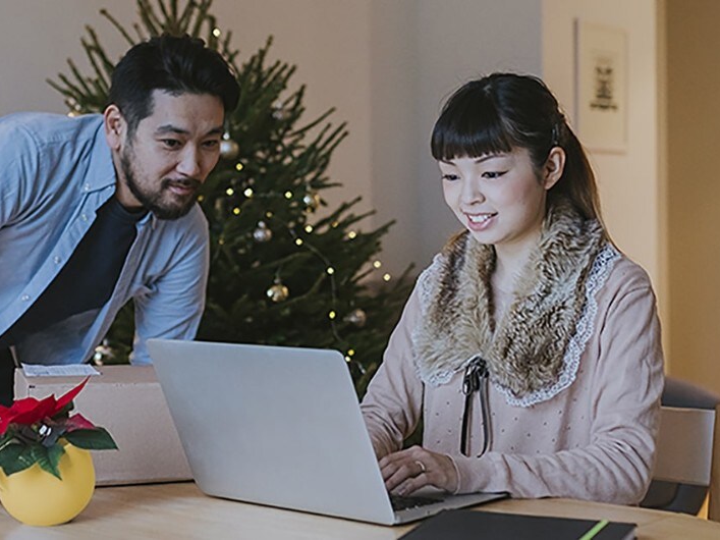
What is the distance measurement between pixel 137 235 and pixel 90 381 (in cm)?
68

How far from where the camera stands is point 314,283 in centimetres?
334

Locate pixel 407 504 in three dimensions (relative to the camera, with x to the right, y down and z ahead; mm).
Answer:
(50, 246, 1470)

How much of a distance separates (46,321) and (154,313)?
186mm

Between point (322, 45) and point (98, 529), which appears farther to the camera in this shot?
point (322, 45)

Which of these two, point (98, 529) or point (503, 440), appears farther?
point (503, 440)

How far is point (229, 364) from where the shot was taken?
4.70 feet

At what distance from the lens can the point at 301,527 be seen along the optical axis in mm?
1406

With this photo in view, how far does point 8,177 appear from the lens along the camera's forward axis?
2.14 meters

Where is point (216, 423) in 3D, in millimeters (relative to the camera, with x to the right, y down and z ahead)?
(-154, 165, 1497)

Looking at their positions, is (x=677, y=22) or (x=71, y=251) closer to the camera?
(x=71, y=251)

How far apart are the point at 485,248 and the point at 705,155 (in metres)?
4.35

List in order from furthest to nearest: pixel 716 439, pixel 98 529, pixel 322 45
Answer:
1. pixel 322 45
2. pixel 716 439
3. pixel 98 529

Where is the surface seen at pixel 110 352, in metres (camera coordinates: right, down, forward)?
(-0.55, 0.18, 3.08)

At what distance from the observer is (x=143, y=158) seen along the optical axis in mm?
2181

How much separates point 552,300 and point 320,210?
2457 millimetres

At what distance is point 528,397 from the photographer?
1.83 metres

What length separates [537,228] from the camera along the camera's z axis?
74.1 inches

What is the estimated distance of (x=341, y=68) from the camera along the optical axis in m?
4.29

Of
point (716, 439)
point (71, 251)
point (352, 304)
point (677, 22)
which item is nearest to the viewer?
point (716, 439)

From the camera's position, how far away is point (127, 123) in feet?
7.24

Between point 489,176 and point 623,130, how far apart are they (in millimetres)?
3041

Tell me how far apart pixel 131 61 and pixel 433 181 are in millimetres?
2405
